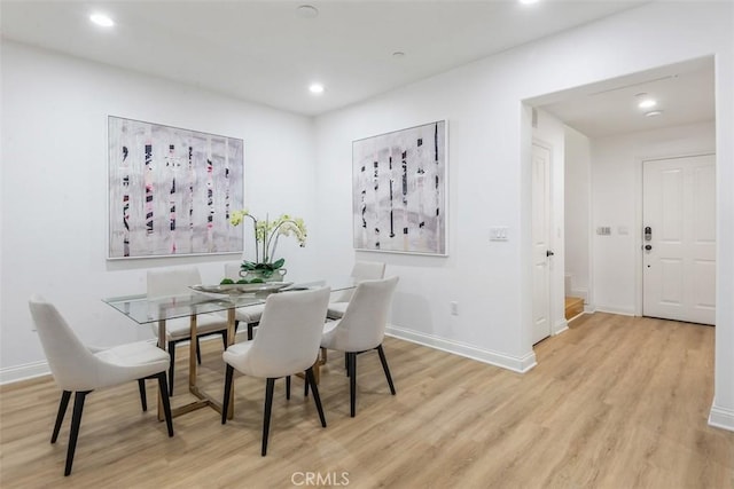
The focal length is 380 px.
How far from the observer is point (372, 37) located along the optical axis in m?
2.95

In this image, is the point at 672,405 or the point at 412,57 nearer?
the point at 672,405

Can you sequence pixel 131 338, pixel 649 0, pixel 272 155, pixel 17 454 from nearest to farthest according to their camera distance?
pixel 17 454
pixel 649 0
pixel 131 338
pixel 272 155

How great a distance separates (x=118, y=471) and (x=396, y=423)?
150 centimetres

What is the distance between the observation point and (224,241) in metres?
4.14

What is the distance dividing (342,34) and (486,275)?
7.54 feet

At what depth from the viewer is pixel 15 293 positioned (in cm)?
300

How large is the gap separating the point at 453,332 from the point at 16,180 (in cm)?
385

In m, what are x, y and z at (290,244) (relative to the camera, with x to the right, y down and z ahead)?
(-0.95, 0.00, 4.80)

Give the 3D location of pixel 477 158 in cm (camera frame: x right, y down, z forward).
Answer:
(99, -77, 343)

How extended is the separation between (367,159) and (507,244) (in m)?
1.89

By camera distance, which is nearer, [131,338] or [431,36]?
[431,36]

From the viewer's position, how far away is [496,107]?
130 inches

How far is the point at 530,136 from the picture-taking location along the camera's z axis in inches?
129

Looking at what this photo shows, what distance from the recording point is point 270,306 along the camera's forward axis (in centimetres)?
197

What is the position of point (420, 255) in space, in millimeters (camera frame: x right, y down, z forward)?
(548, 118, 3943)

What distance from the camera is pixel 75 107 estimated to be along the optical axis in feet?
10.6

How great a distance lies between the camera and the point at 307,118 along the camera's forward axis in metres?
5.00

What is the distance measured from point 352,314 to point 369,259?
2.00 meters

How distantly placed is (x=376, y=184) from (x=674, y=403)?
312 centimetres

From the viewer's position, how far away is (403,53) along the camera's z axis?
3.23 meters

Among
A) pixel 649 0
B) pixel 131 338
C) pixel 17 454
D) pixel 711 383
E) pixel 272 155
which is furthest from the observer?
pixel 272 155
